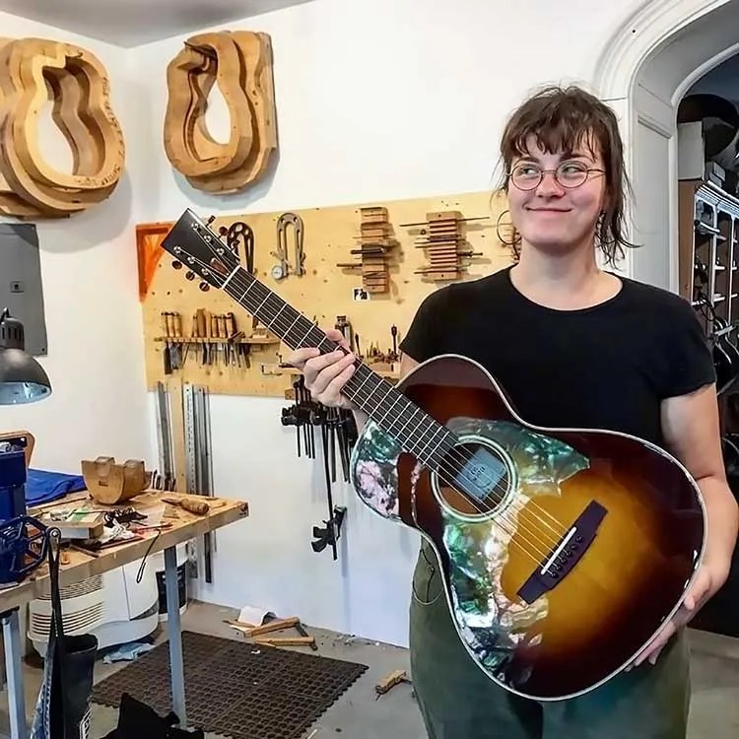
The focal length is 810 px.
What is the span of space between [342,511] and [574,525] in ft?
6.41

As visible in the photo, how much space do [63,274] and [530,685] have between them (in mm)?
2591

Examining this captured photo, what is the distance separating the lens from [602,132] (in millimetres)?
1213

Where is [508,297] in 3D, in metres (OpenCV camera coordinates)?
(0.22, -0.11, 1.27)

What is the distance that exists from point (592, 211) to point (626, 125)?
4.85 ft

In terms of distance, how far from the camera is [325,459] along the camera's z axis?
9.96ft

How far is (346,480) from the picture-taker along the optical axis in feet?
10.2

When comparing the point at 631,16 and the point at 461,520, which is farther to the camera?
the point at 631,16

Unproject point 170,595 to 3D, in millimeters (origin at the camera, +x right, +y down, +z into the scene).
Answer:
(-571, 651, 2326)

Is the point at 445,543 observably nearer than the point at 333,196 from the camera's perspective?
Yes

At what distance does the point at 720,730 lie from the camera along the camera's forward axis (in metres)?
2.48

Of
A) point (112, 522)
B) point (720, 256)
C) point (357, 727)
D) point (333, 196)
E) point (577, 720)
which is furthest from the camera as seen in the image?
point (720, 256)

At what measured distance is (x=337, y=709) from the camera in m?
2.64

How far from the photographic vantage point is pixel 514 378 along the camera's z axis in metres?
1.26

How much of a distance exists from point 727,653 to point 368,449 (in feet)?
7.54

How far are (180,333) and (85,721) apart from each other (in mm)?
1848

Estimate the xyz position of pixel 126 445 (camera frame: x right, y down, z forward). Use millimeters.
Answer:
(-1041, 327, 3465)

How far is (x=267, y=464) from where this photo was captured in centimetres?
331

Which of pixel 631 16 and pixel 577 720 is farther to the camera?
pixel 631 16

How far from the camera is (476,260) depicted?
2744 millimetres

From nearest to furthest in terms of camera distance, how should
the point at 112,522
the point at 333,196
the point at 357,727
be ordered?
1. the point at 112,522
2. the point at 357,727
3. the point at 333,196

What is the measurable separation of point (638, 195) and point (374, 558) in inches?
63.3

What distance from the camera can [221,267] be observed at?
1.39 metres
